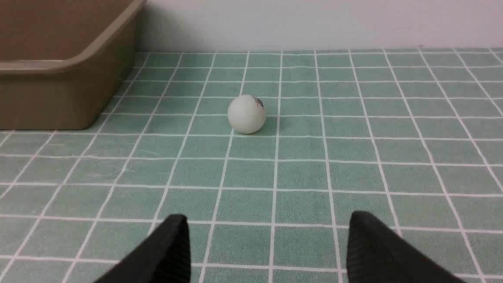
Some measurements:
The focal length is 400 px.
teleop here, will the ball fit between the pads at 20 mm open? Answer: nope
Depth reading at the ball? (Unit: millimeters) A rough figure will do. Just the number. Answer: 401
